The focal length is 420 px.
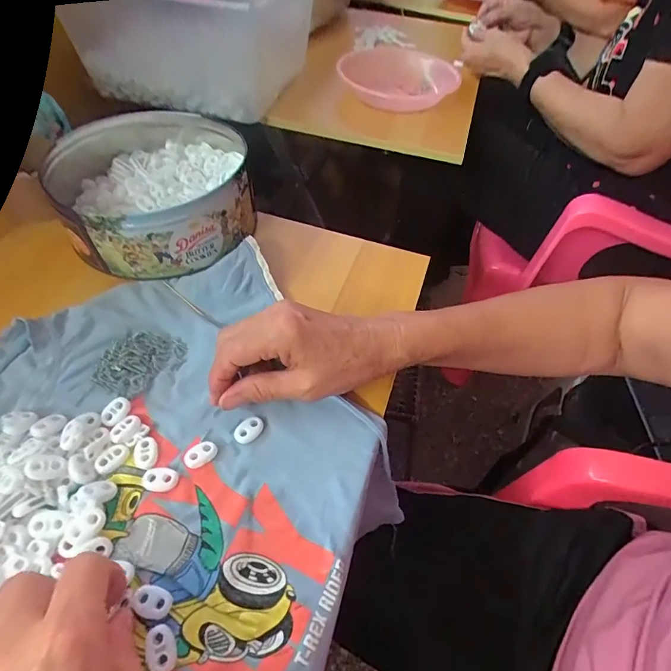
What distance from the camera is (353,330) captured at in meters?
0.299

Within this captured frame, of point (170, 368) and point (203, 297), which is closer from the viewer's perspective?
point (170, 368)

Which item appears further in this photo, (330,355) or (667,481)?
(667,481)

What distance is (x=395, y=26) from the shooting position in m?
1.001

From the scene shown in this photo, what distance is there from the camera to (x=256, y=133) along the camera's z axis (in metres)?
0.783

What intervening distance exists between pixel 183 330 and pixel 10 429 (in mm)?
136

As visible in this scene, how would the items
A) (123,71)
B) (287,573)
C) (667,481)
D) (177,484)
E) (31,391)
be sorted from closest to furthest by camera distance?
(287,573) → (177,484) → (31,391) → (667,481) → (123,71)

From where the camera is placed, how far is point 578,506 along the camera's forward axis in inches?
15.98

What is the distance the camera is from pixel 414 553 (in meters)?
0.433

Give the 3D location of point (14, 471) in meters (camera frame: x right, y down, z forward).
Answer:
(-0.202, 0.086, 0.264)

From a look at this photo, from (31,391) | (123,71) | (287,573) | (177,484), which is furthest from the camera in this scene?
(123,71)

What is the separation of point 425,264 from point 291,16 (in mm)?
457

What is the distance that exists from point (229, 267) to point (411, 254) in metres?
0.188

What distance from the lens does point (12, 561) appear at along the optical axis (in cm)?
23.9

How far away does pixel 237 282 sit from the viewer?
391mm

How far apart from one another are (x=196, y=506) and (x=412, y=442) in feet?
2.187

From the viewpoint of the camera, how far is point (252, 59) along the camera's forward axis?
64.6cm

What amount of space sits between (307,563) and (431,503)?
0.237m

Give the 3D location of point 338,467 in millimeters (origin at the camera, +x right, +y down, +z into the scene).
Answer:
(2, 94, 298)

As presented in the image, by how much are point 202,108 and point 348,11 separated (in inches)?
26.88

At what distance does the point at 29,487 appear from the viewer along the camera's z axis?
0.262 m

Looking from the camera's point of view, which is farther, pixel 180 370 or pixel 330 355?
pixel 180 370

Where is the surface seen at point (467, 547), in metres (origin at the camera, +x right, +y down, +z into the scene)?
(0.134, 0.216, 0.426)
